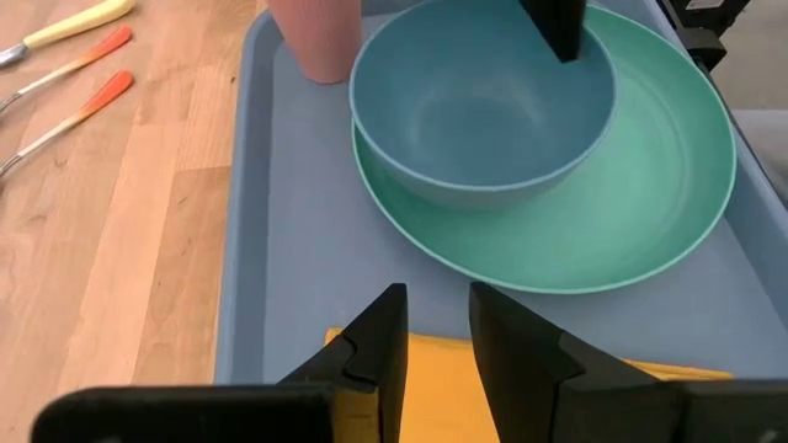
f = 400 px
In this photo, is the pink cup on the right or the left side of the gripper?
Left
Left or right: which way does the teal plate at (640, 234) travel to reach the blue tray at (262, 234) in this shot?
Left
In this gripper-camera shot, is the blue bowl at (479, 117) positioned more than 10 centimeters from the fingertips, measured point to point? (yes/no)
Yes
